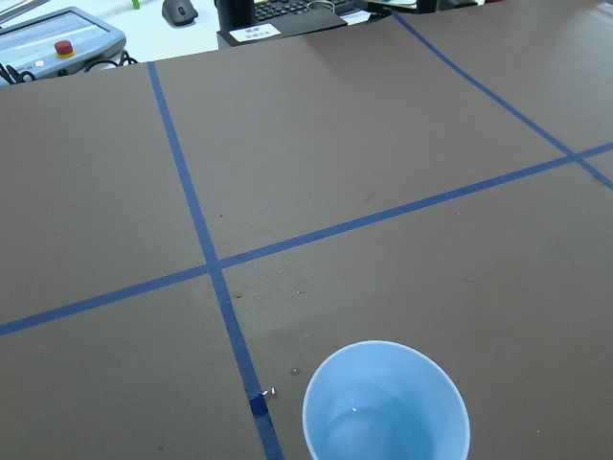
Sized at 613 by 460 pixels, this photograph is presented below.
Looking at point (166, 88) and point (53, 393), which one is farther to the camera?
point (166, 88)

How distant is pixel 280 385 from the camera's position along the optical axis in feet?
0.987

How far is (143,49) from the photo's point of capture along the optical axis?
85.2 cm

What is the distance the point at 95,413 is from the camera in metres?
0.287

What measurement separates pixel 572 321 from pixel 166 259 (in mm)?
329

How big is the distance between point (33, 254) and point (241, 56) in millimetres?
401

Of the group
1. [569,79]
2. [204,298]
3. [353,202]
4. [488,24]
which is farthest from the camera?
[488,24]

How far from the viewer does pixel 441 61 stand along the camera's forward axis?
0.631 meters

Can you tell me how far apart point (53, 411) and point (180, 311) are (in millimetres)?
103

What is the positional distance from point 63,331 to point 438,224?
0.324 meters

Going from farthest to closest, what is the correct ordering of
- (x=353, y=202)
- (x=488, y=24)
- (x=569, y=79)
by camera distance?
(x=488, y=24) > (x=569, y=79) > (x=353, y=202)

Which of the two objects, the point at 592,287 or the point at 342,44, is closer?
the point at 592,287

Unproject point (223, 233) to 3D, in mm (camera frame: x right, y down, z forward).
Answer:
(-75, 5, 400)

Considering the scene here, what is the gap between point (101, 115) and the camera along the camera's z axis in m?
0.531

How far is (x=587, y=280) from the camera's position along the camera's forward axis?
1.200 feet

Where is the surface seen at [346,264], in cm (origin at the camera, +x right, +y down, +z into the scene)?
(3.4, 3.0, 37.6)

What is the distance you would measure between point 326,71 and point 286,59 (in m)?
0.065

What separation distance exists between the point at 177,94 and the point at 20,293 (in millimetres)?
317

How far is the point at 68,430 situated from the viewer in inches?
11.00

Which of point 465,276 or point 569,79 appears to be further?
point 569,79

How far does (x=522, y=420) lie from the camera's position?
0.286 metres

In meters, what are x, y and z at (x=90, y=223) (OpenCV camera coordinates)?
(-0.199, -0.004, 0.407)

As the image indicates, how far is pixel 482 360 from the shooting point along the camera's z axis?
0.315 meters
